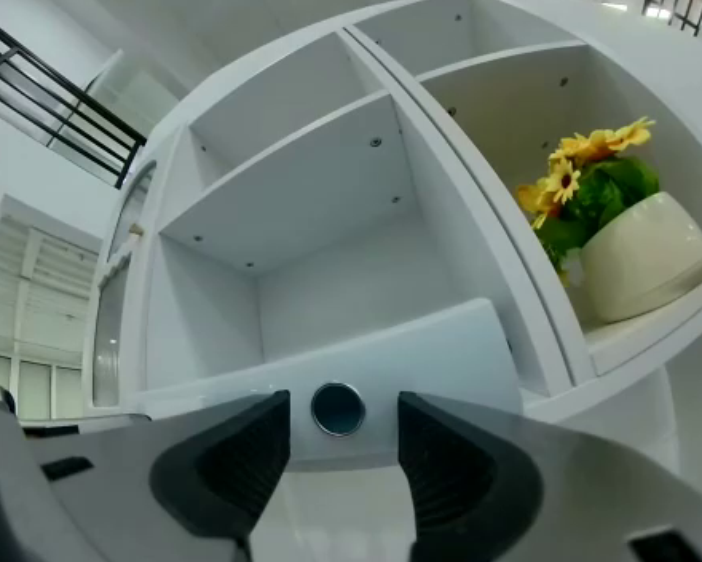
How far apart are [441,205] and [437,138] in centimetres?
8.2

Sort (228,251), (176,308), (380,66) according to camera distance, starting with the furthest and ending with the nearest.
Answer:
1. (228,251)
2. (176,308)
3. (380,66)

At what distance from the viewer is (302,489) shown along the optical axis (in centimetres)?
36.4

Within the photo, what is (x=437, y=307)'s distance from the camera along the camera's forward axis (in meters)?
0.385

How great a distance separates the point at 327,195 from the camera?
0.366 m

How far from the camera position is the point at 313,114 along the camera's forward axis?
52.6cm

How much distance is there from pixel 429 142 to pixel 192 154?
0.537 metres

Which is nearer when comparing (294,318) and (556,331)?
(556,331)

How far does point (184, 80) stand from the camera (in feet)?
6.237

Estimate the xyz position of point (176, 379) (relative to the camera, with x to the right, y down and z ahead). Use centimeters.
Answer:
(-24.6, 13.9, 28.2)

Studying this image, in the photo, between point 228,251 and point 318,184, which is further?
point 228,251

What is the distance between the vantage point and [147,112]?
203.5 centimetres

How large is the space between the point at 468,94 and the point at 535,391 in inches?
12.86

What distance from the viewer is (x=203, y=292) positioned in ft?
1.271

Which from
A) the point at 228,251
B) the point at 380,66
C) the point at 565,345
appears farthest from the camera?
the point at 228,251

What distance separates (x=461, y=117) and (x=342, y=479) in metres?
0.592

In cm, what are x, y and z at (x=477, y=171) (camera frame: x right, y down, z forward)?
(10.0, -8.5, 16.8)

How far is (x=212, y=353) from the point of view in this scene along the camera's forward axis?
1.189ft

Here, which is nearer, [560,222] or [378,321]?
[560,222]

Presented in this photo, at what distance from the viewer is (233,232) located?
15.19 inches

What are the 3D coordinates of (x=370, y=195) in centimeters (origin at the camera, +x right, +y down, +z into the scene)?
(3.3, -14.2, 38.8)

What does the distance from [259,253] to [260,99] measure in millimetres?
366

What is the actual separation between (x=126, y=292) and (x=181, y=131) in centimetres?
39.6
